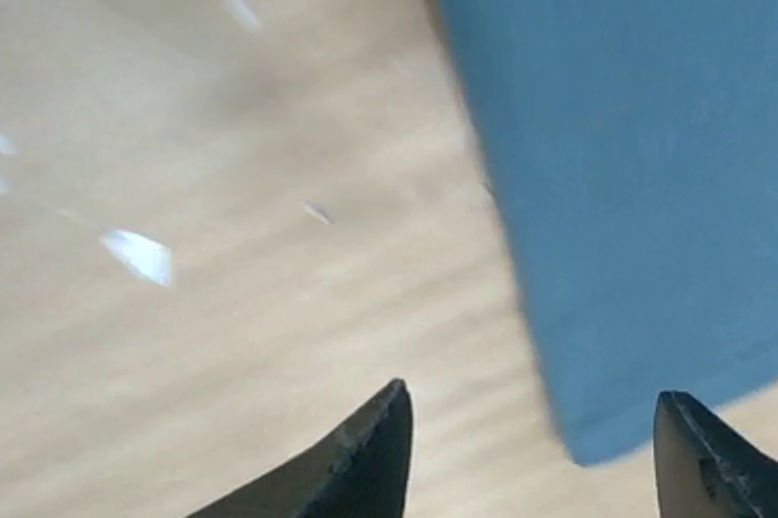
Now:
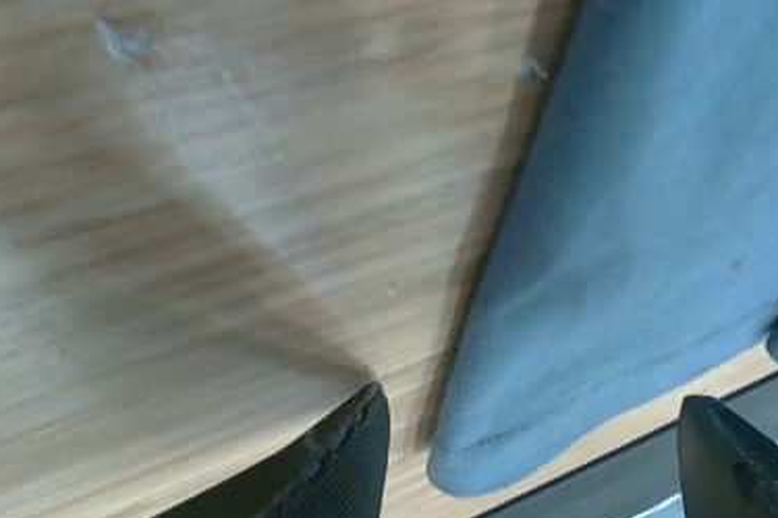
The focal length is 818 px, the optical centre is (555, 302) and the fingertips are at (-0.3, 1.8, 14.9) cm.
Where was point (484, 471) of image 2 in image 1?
[591, 443]
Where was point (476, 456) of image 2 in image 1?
[579, 433]
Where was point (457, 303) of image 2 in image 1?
[523, 324]
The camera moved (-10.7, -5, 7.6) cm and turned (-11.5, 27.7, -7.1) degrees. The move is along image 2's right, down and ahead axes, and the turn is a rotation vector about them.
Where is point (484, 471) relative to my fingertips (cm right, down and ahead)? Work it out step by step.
In image 1: (591, 443)
Lens distortion: small
Without the rotation = (591, 443) rotated by (11.5, -27.7, 7.1) degrees = (163, 258)
Shift in x = 163 - 484 = -321 px
Pixels from centre = 163 - 555 = -392 px
Depth = (focal length * move right - pixels from centre * move ahead) / shift = (818 * (-10.7) - (-392) * 7.6) / (-321) = (-8752.6 - (-2979.2)) / (-321) = -5773.4 / (-321) = 18.0 cm
Right of the camera = (x - centre x) * depth / focal length = (484 - 555) * 18.0 / 818 = -1.6 cm
Down from the camera = (y - centre y) * depth / focal length = (471 - 302) * 18.0 / 818 = 3.7 cm
From the fingertips = (right, down, depth) - fingertips = (-1.6, 3.7, 18.0) - (-0.3, 1.8, 14.9) = (-1.3, 1.9, 3.1) cm
Between the fingers? no
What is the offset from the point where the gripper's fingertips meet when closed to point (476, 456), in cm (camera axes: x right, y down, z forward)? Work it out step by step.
In image 1: (579, 433)
Lens distortion: small
Without the rotation = (579, 433) rotated by (11.5, -27.7, 7.1) degrees = (150, 246)
Shift in x = 150 - 476 = -326 px
Pixels from centre = 150 - 555 = -405 px
Depth = (focal length * move right - pixels from centre * move ahead) / shift = (818 * (-10.7) - (-405) * 7.6) / (-326) = (-8752.6 - (-3078)) / (-326) = -5674.6 / (-326) = 17.4 cm
Right of the camera = (x - centre x) * depth / focal length = (476 - 555) * 17.4 / 818 = -1.7 cm
Down from the camera = (y - centre y) * depth / focal length = (456 - 302) * 17.4 / 818 = 3.3 cm
From the fingertips = (right, down, depth) - fingertips = (-1.7, 3.3, 17.4) - (-0.3, 1.8, 14.9) = (-1.4, 1.5, 2.5) cm
Between the fingers? no
